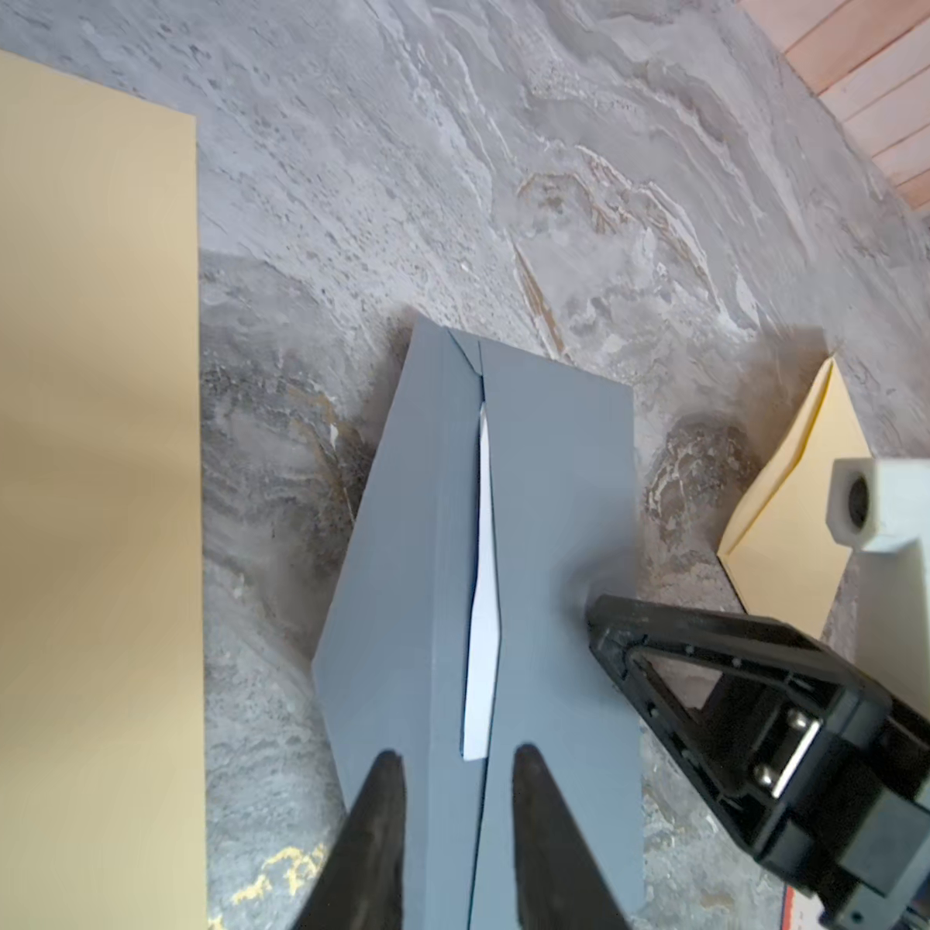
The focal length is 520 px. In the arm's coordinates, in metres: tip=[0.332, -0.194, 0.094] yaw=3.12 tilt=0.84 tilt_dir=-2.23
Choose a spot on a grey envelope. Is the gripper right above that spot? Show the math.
Grey envelope: pixel (390, 656)
Going straight down, the gripper lands at: (318, 691)
Offset right in the picture: about 0.023 m
Offset up in the picture: about 0.007 m
Picture right, in the arm's axes = (cos(yaw), sin(yaw)) = (cos(3.12), sin(3.12)) = (-1.000, 0.022)
Picture up, in the arm's axes = (-sin(yaw), cos(yaw)) = (-0.022, -1.000)
Move = offset right * picture right + offset up * picture up = 0.023 * (-1.000, 0.022) + 0.007 * (-0.022, -1.000) = (-0.023, -0.006) m
Target = tip + move = (0.332, -0.194) + (-0.023, -0.006) = (0.309, -0.200) m
Distance to move = sqrt((-0.023)^2 + (-0.006)^2) = 0.024 m
Lined up (within 0.02 m)? 0.024 >= 0.02, so no
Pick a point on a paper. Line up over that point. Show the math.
Paper: pixel (782, 556)
Going straight down, the gripper lands at: (318, 691)
Offset right in the picture: about 0.287 m
Offset up in the picture: about 0.041 m
Picture right, in the arm's axes = (cos(yaw), sin(yaw)) = (cos(3.12), sin(3.12)) = (-1.000, 0.022)
Picture up, in the arm's axes = (-sin(yaw), cos(yaw)) = (-0.022, -1.000)
Move = offset right * picture right + offset up * picture up = 0.287 * (-1.000, 0.022) + 0.041 * (-0.022, -1.000) = (-0.288, -0.035) m
Target = tip + move = (0.332, -0.194) + (-0.288, -0.035) = (0.044, -0.229) m
Distance to move = sqrt((-0.288)^2 + (-0.035)^2) = 0.290 m
Lined up before the move (within 0.02 m)? 0.290 >= 0.02, so no
